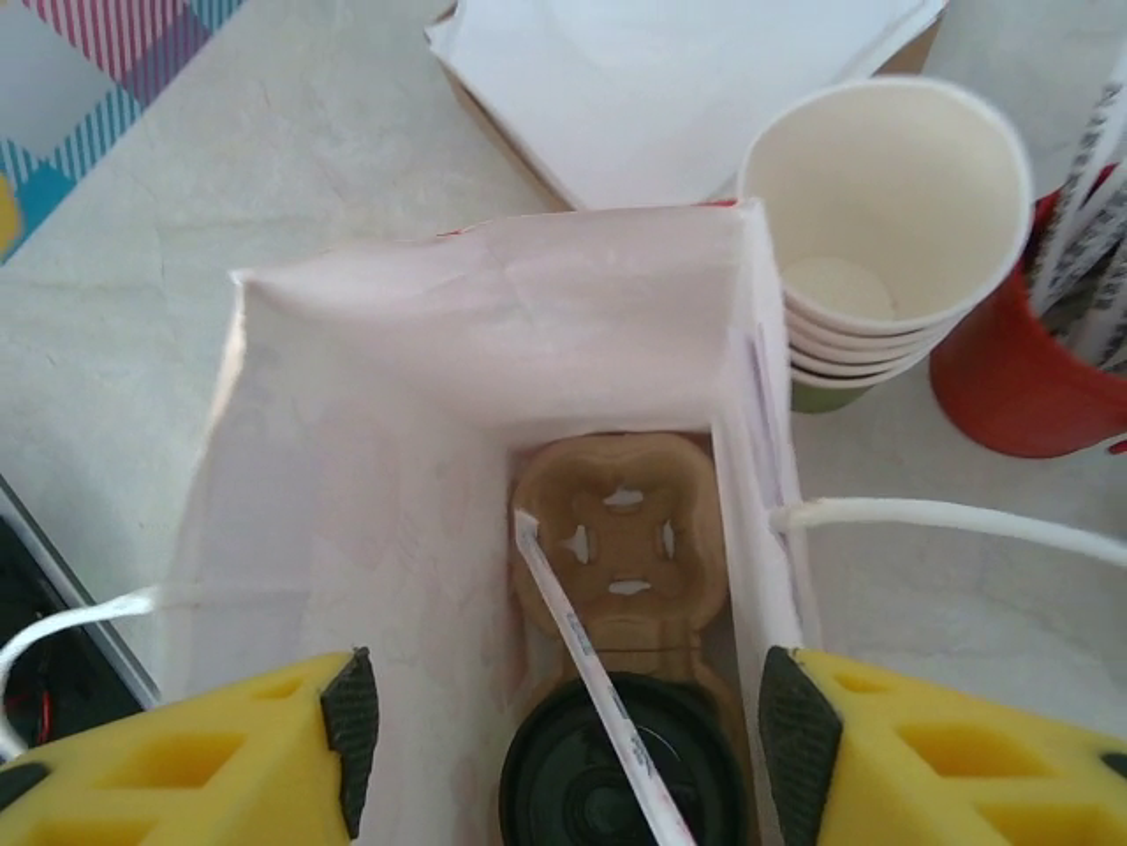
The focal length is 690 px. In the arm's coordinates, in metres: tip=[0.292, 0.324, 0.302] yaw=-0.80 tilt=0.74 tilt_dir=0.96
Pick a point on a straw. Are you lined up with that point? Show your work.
Straw: pixel (1078, 184)
Spot straight below the gripper: (653, 633)
Error right in the image ~ 0.166 m
Error up in the image ~ 0.159 m
Image right, in the arm's axes = (cos(yaw), sin(yaw)) = (cos(-0.80), sin(-0.80)) = (0.697, -0.717)
Image up, in the arm's axes = (-sin(yaw), cos(yaw)) = (0.717, 0.697)
Move = error right * image right + error up * image up = 0.166 * (0.697, -0.717) + 0.159 * (0.717, 0.697) = (0.230, -0.008) m
New position = tip + move = (0.292, 0.324) + (0.230, -0.008) = (0.522, 0.316) m
Length of the move = sqrt(0.230**2 + (-0.008)**2) = 0.230 m
Lined up (within 0.02 m)? 0.230 >= 0.02, so no
